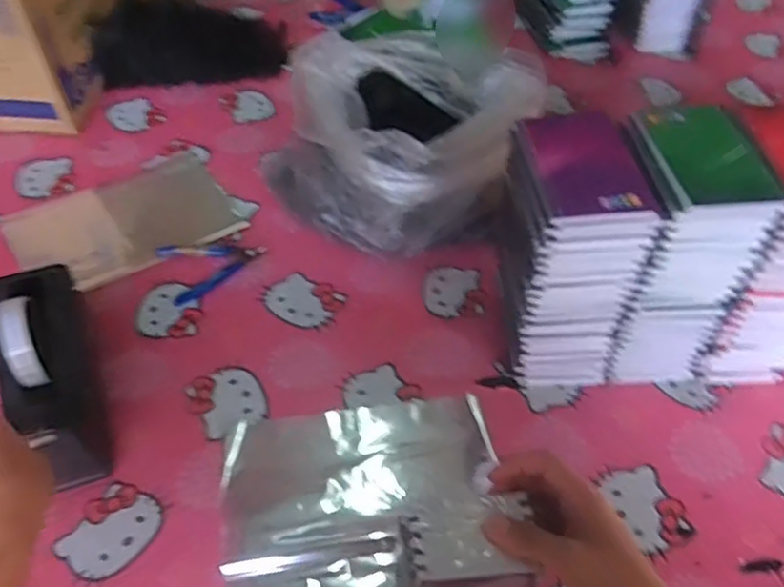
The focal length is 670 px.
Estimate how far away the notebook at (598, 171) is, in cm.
53.7
